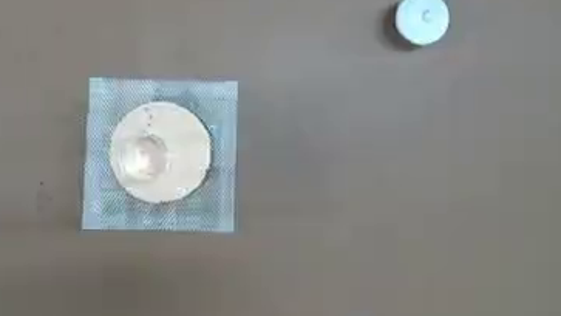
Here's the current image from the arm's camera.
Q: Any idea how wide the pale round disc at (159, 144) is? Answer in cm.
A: 8.2
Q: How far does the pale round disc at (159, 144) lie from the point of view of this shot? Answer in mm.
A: 490
